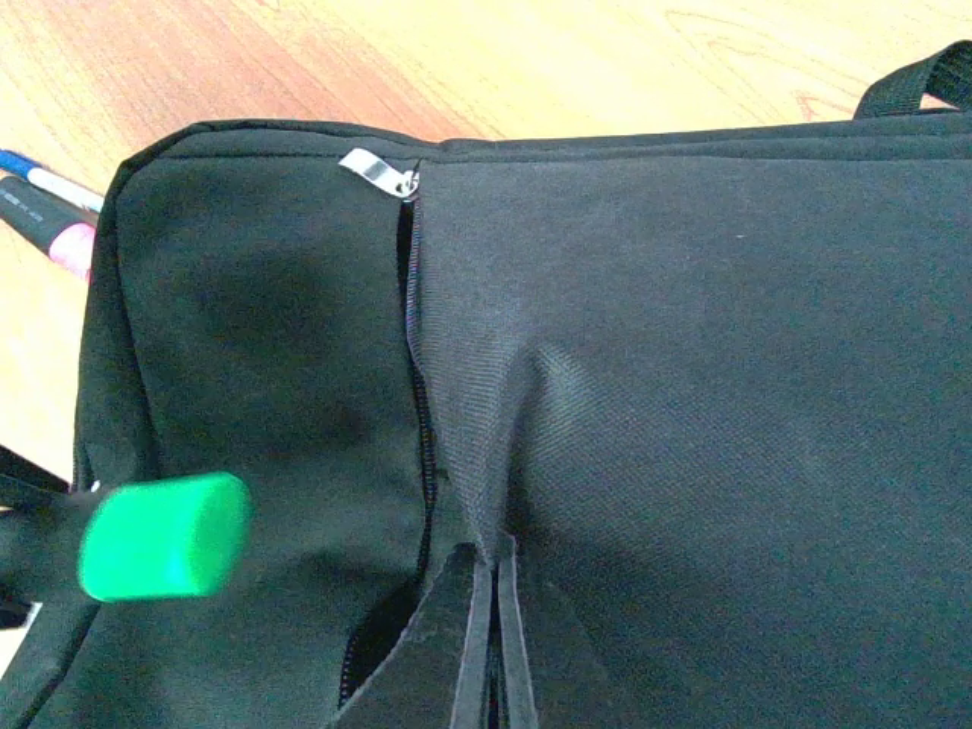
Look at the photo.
Q: In this image, is the green-capped marker at (163,538) narrower than 6 cm?
A: Yes
Q: Tell me how far into the scene the pink highlighter at (52,224) sits, measured from the camera. Use centimeters.
A: Approx. 32.5 cm
Q: Need depth of the green-capped marker at (163,538) from the camera. Use centimeters.
A: Approx. 12.4 cm
